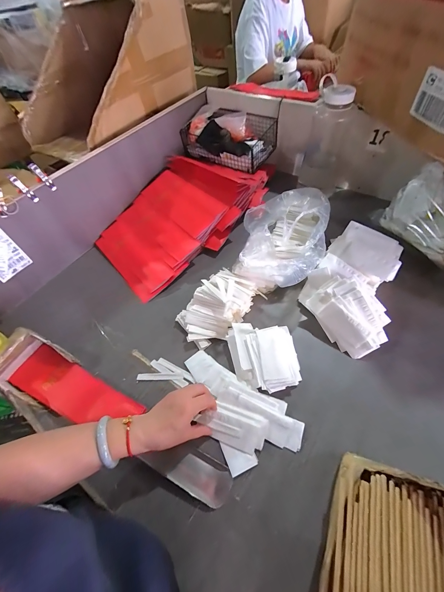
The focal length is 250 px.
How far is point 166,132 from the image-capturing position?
74.6 cm

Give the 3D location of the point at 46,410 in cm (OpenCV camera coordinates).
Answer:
(-32.5, 21.1, 45.3)

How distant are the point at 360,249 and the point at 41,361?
2.314 feet

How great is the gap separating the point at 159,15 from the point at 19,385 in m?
0.965

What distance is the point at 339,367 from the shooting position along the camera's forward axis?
0.472 m

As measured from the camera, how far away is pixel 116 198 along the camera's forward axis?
0.717 meters

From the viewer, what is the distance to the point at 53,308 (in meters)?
0.592

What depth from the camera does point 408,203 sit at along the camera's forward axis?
23.04 inches

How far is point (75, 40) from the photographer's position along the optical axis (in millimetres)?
790

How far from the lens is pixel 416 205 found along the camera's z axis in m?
0.571

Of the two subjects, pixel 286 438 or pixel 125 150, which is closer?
pixel 286 438

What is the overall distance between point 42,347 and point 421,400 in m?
0.735

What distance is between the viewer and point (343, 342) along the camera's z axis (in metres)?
0.480

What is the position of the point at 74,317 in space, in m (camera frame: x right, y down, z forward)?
(-0.351, 0.051, 0.584)

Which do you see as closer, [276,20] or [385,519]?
[385,519]

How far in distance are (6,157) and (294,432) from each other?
4.416 feet

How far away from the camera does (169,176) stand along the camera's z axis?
0.749 m

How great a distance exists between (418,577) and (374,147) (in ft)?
2.712

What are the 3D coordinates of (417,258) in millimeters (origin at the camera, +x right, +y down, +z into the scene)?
(456, -88, 573)

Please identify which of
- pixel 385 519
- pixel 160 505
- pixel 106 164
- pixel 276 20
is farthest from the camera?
pixel 276 20

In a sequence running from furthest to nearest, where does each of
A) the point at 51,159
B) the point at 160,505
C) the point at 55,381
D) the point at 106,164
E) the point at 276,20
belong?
1. the point at 276,20
2. the point at 51,159
3. the point at 106,164
4. the point at 55,381
5. the point at 160,505

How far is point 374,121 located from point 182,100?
0.545 m

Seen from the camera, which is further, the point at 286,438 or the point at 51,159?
the point at 51,159
